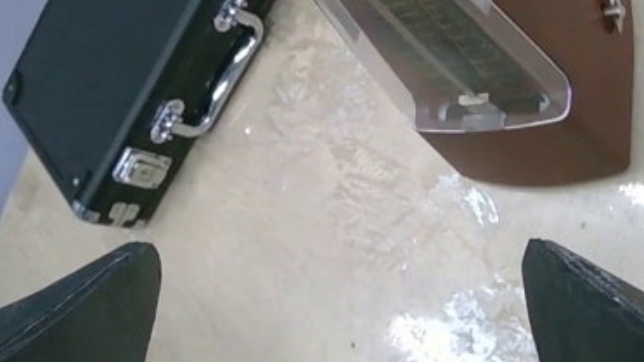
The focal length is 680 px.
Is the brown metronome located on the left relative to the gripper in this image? No.
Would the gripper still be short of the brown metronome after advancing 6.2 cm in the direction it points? Yes.
